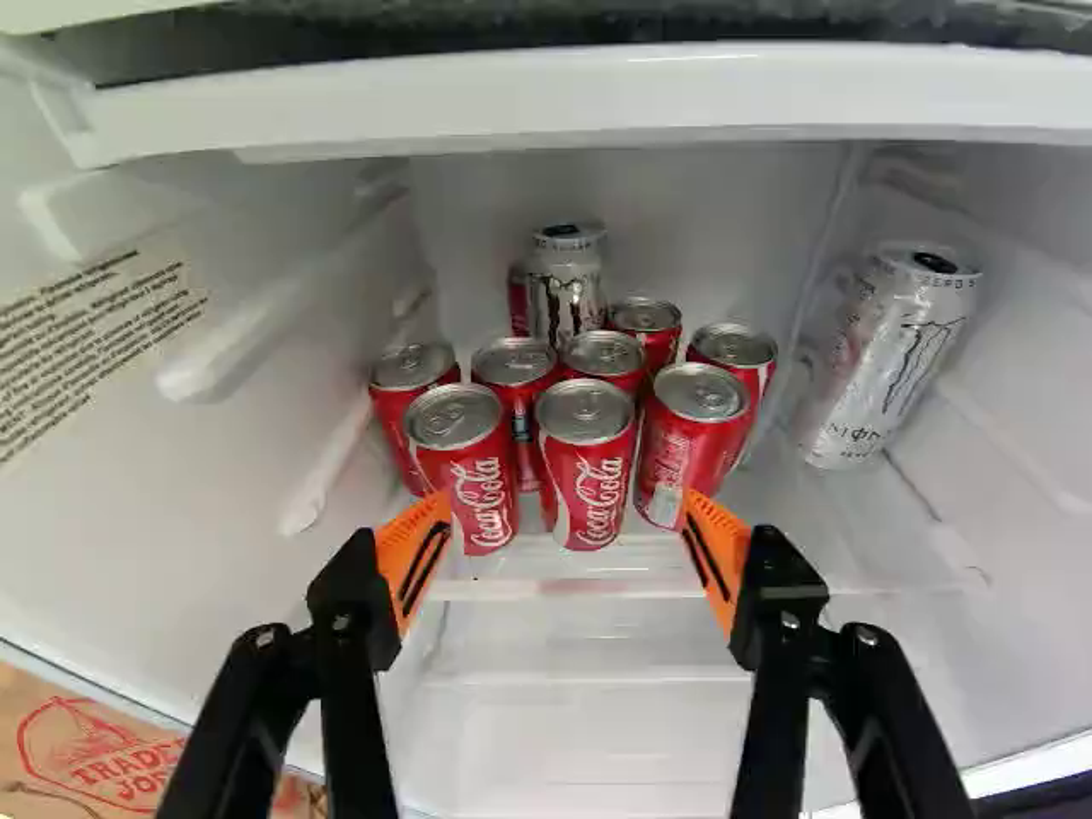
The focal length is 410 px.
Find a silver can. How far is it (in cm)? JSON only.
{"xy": [908, 307], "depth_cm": 22.8}
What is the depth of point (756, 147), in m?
0.328
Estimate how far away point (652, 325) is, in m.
0.293
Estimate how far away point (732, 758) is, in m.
0.473
